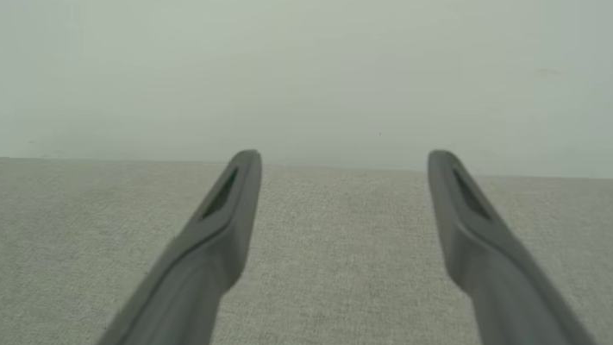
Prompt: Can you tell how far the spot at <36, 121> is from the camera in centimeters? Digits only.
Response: 81.0

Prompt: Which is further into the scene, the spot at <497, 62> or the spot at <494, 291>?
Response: spot at <497, 62>

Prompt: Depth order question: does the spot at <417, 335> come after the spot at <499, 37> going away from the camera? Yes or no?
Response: no

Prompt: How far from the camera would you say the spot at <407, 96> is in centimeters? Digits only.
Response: 61.0

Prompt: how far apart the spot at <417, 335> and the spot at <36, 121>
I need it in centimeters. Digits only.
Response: 81.7

